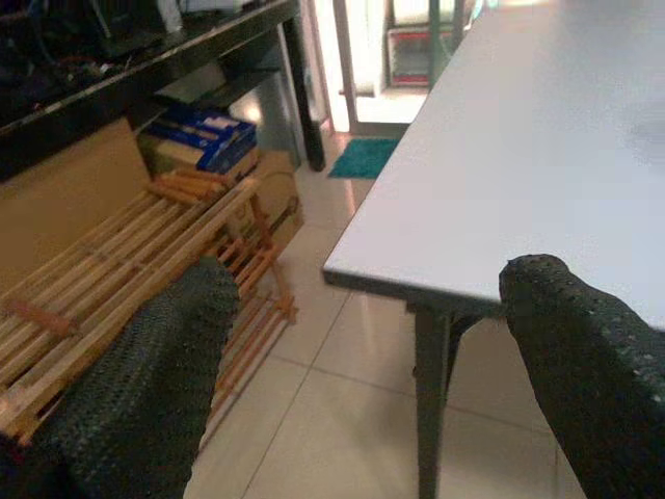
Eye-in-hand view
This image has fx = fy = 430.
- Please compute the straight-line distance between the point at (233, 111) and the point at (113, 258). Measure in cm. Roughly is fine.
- 77 centimetres
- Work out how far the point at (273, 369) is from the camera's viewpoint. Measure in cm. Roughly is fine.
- 107 centimetres
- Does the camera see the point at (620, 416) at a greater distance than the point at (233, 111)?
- No
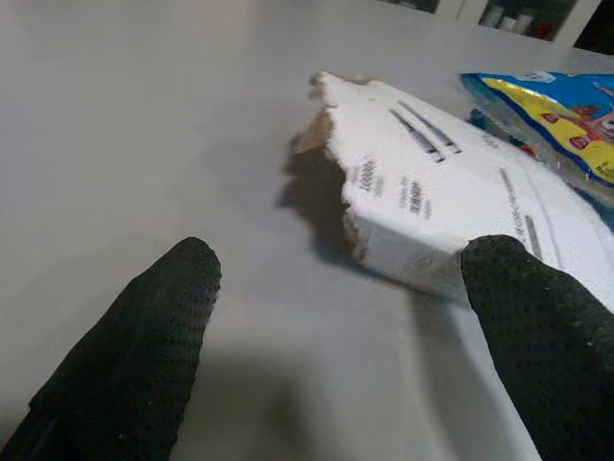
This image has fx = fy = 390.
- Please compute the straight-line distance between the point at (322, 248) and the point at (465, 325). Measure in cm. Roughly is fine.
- 5 centimetres
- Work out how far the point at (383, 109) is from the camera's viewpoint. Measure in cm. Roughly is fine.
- 15 centimetres
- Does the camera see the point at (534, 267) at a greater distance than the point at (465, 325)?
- No
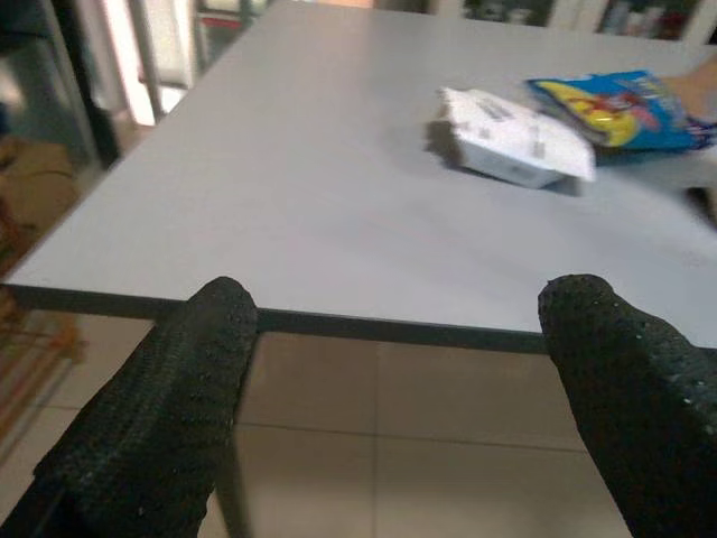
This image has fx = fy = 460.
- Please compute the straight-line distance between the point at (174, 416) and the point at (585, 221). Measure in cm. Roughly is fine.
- 30 centimetres
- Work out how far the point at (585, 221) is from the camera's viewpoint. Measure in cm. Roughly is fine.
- 30 centimetres
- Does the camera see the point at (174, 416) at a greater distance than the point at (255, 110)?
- No
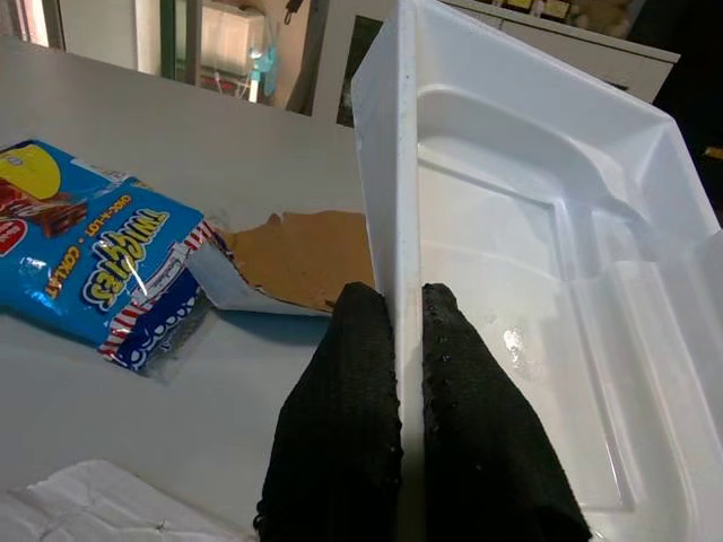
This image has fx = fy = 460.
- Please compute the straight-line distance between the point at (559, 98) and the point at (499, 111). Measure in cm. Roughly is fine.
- 2 centimetres
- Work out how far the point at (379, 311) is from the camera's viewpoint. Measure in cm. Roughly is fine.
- 8 centimetres
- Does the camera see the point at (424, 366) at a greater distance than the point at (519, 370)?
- No
